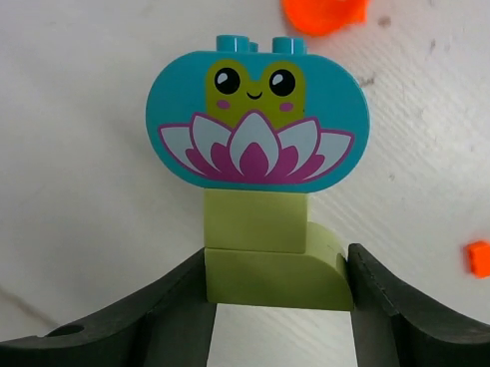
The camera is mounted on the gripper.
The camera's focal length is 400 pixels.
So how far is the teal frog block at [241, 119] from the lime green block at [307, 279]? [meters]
0.052 metres
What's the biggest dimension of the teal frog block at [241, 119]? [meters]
0.056 metres
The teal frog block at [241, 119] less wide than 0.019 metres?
No
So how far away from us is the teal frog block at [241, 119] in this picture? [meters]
0.098 metres
